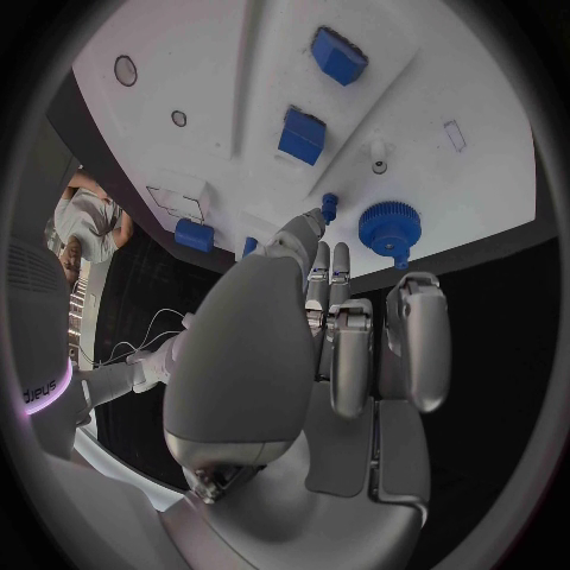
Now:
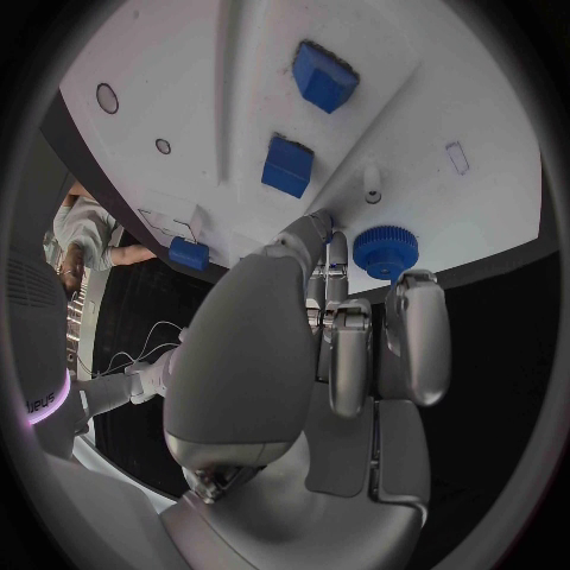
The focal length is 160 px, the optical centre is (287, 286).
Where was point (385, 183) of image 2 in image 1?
[389, 157]
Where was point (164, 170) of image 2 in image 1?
[177, 144]
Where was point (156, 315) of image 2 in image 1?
[157, 306]
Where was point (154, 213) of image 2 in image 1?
[163, 190]
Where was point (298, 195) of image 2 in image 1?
[312, 162]
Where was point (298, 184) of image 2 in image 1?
[313, 150]
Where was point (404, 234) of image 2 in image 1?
[407, 210]
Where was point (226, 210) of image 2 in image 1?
[235, 187]
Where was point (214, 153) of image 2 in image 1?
[230, 125]
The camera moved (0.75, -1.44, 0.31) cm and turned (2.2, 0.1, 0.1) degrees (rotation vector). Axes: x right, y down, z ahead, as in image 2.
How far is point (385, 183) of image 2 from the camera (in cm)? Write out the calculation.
In image 1: (389, 157)
Lens distortion: too large to triangulate
Depth by eye ≈ 7.9 cm
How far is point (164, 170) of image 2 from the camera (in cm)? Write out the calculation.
In image 1: (177, 144)
Lens distortion: too large to triangulate
Depth by eye ≈ 8.9 cm
